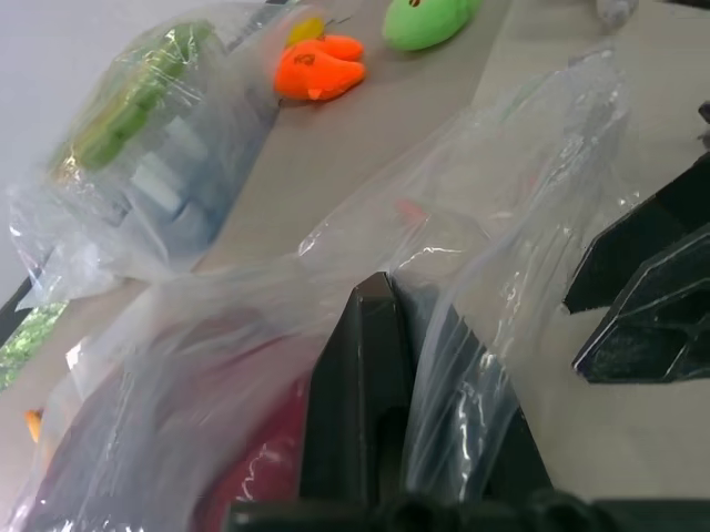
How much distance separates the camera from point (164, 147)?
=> 13.8 in
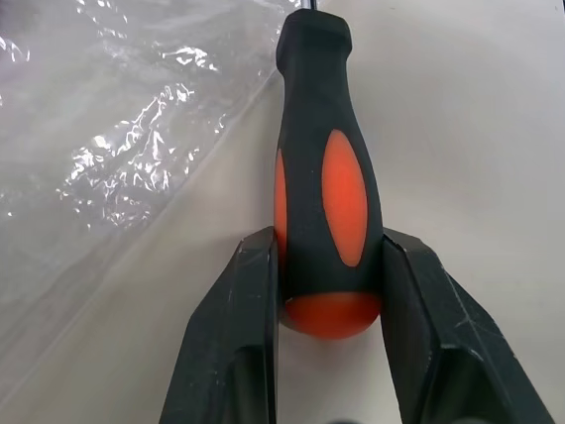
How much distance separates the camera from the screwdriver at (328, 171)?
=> 3.4 in
